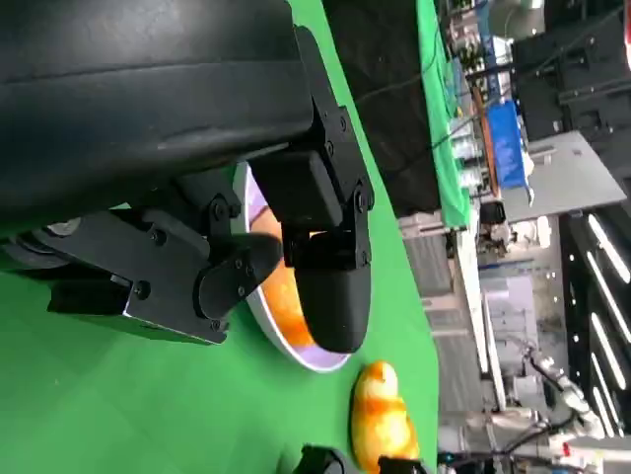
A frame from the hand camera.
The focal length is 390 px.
For the surface at 461,266 and the surface at 28,388, whose distance to the camera is larger?

the surface at 461,266

What's the distance to the surface at 596,128 from the camera position?

2.04 metres

Let me know whether the surface at 551,321 is farther from the camera than 2 metres.

yes

Report the depth value at the surface at 226,415.

0.21 metres

If you stretched a string from the surface at 588,118 straight to the surface at 596,128, how long would it be?

0.07 metres

